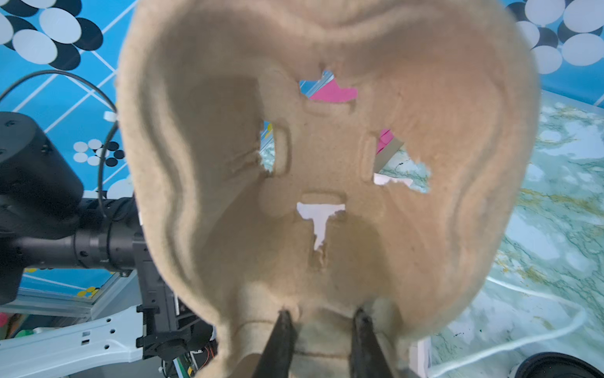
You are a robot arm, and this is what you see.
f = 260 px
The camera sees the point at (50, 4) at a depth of 16.1 in.
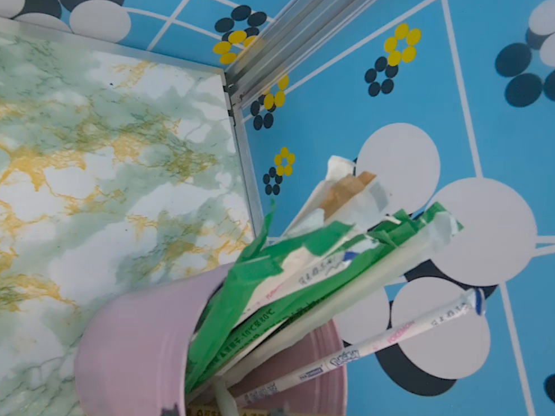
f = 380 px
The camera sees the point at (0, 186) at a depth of 9.5 in.
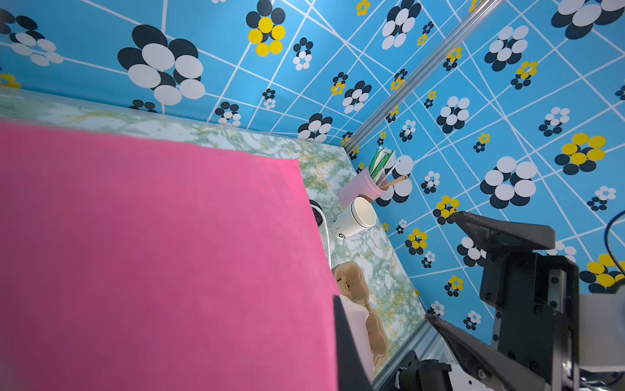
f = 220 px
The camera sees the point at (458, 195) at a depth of 29.8 in.
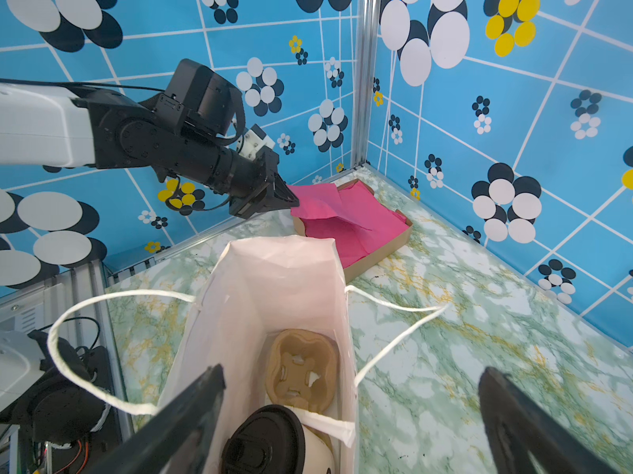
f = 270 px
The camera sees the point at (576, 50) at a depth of 13.9 in.
